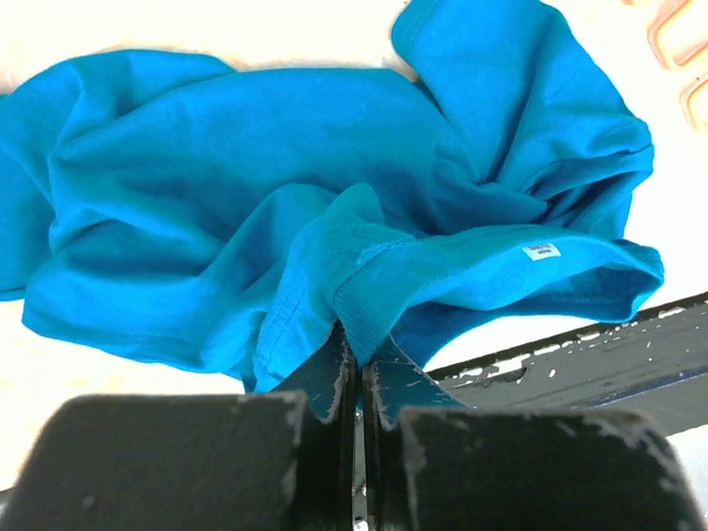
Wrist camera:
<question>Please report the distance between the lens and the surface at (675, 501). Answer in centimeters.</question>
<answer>2.9</answer>
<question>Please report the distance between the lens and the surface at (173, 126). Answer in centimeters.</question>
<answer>22.9</answer>
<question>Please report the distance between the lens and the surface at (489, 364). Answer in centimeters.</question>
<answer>32.1</answer>
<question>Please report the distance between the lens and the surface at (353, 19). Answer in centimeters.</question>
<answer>23.7</answer>
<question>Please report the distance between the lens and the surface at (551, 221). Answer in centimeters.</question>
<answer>26.1</answer>
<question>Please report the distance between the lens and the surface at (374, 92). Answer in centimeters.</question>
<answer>23.0</answer>
